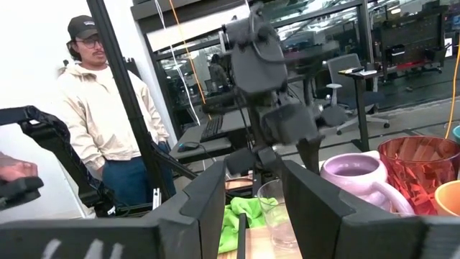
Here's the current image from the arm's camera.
1. Should a rope on the lavender mug at (352, 179) be pulled leftwards to centre it in the frame?
yes
2. Suppose the image is rotated so its left edge becomes the top edge. Would the amber tumbler at (425, 173) be above or below the lavender mug at (352, 179)?
below
3. Judging by the camera image, is 'the gripper is not to the left of the amber tumbler at (425, 173)' true or false?
false
